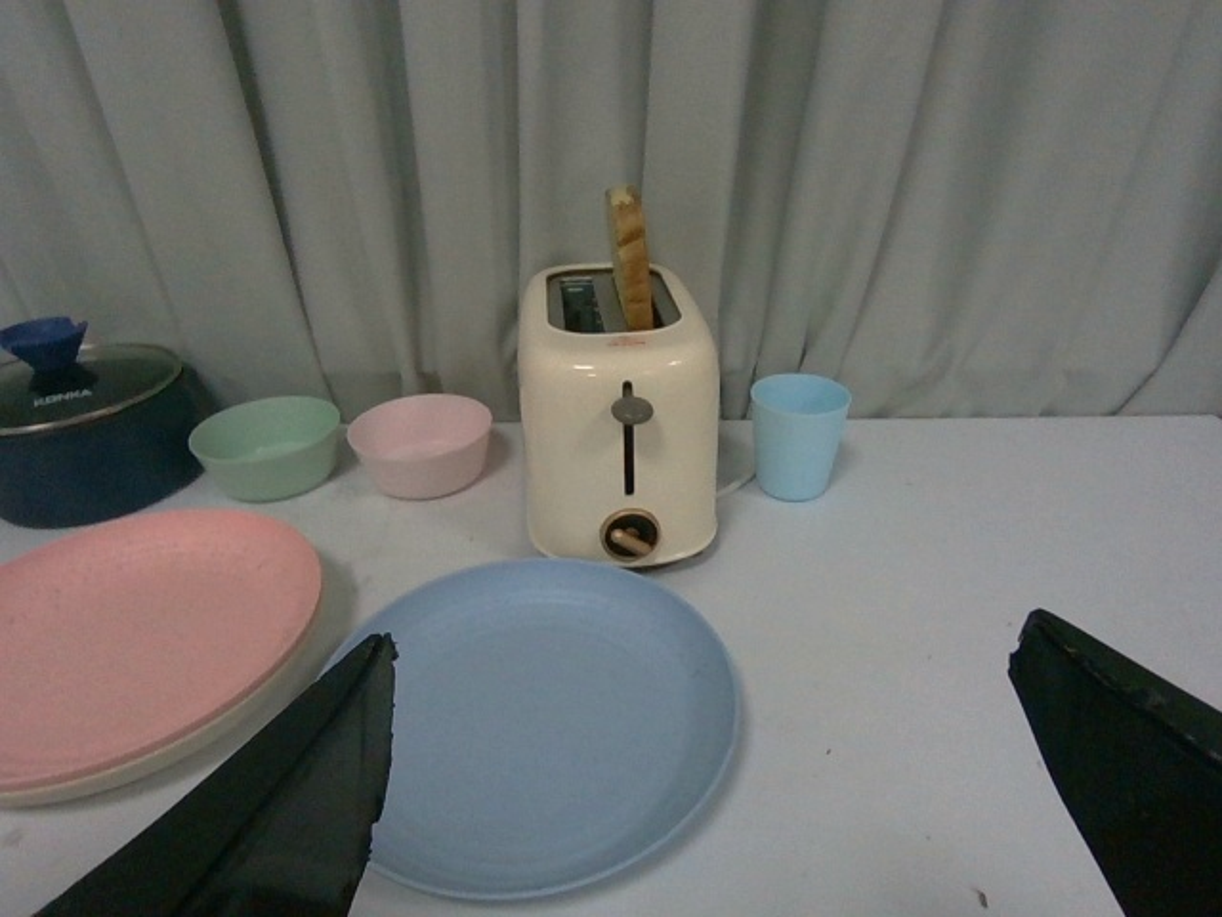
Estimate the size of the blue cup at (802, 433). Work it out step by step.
Real size ≈ 10.5 cm
Edges: (799, 373), (806, 499)
Size in pixels = sqrt((806 - 799)^2 + (499 - 373)^2) = 126 px
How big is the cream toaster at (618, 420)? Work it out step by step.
Real size ≈ 18.3 cm
Edges: (618, 304), (618, 564)
Size in pixels = 564 - 304 = 260 px
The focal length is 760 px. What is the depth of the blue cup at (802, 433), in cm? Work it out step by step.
Depth = focal length * real size / size in pixels = 760 * 10.5 / 126 = 63.3 cm
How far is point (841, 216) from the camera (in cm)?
61.2
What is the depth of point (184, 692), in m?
0.443
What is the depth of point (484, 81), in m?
0.554
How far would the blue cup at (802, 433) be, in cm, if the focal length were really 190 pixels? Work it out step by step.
Depth = focal length * real size / size in pixels = 190 * 10.5 / 126 = 15.8 cm
